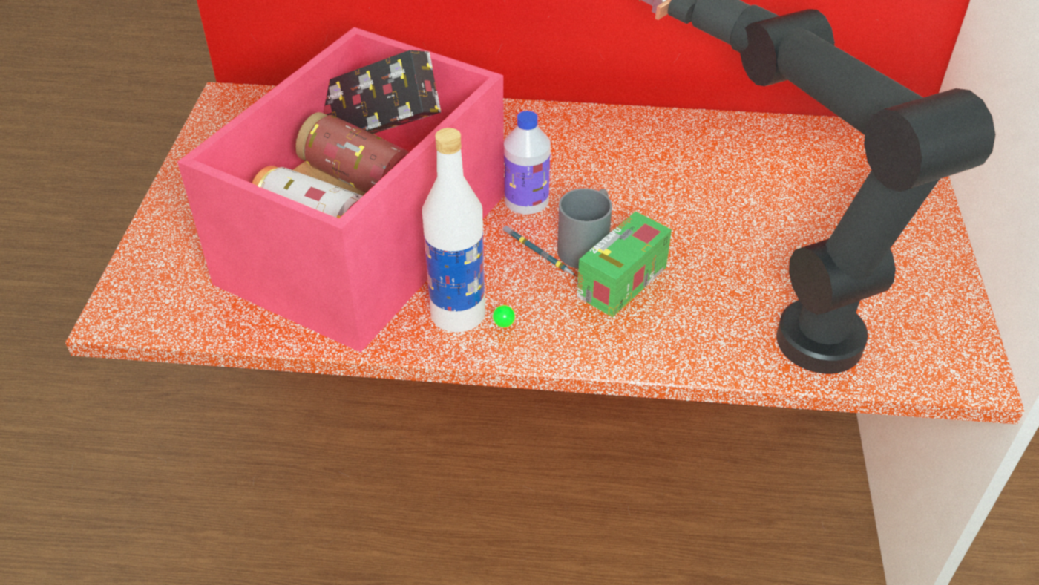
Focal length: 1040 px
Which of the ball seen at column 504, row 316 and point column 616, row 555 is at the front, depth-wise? Should be the ball seen at column 504, row 316.
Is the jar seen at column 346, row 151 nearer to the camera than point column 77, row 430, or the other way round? The nearer one is the jar seen at column 346, row 151.
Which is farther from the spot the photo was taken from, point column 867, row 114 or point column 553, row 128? It would be point column 553, row 128.
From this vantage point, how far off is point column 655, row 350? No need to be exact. It's about 1.4 metres away.
